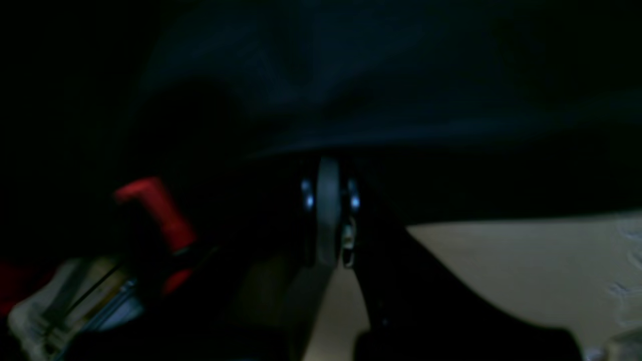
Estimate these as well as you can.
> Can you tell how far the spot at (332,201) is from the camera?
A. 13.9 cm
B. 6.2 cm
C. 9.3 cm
C. 9.3 cm
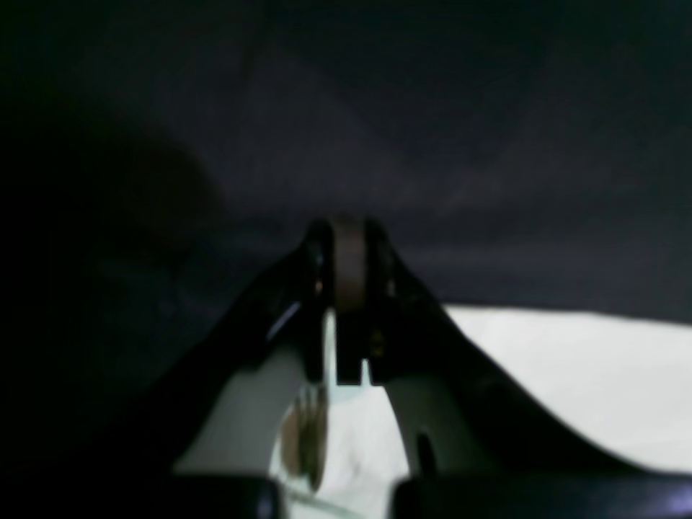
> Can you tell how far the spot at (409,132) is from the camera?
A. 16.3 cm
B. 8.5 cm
A. 16.3 cm
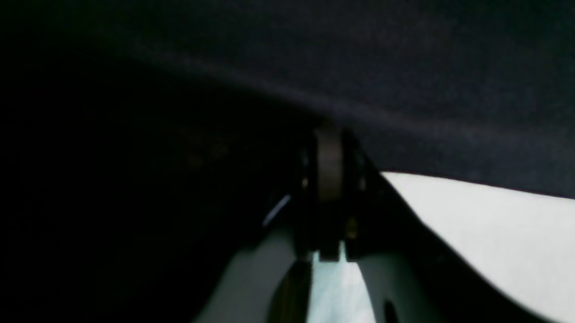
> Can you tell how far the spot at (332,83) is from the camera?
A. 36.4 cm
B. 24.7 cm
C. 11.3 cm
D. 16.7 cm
C. 11.3 cm
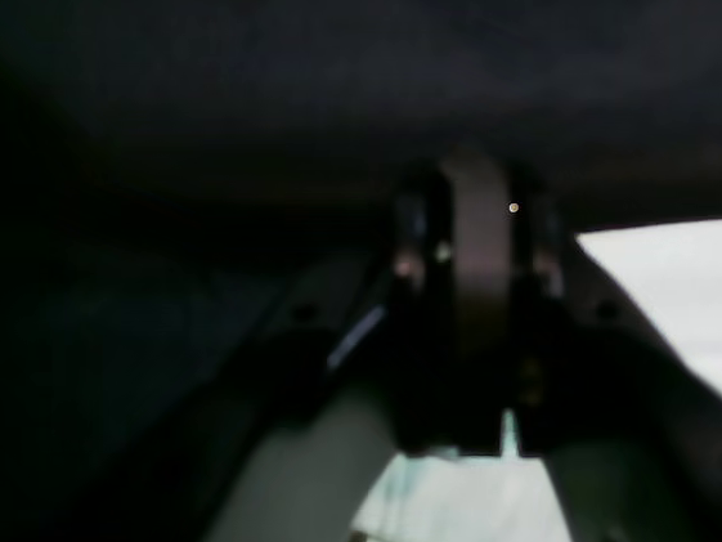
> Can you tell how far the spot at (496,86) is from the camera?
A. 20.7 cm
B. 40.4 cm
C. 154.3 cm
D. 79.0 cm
A. 20.7 cm
